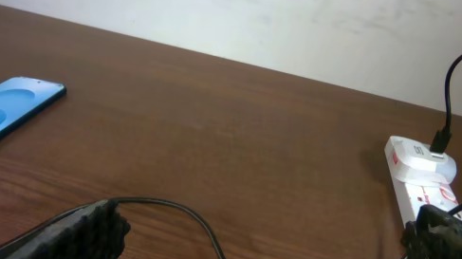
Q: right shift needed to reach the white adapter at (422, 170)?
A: yes
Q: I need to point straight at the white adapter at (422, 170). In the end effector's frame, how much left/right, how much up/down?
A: The gripper should go 174 millimeters right and 144 millimeters down.
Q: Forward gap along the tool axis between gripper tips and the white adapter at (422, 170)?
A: 218 millimeters or so.
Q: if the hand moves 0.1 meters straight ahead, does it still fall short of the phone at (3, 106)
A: yes
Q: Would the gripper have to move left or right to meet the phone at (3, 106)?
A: I'm going with left.
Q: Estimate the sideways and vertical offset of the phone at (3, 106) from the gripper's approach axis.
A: In gripper coordinates, pointing the fingers straight at the phone at (3, 106) calls for a shift of 314 millimeters left and 80 millimeters down.
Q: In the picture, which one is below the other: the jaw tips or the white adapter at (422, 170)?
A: In the picture, the jaw tips are below the white adapter at (422, 170).
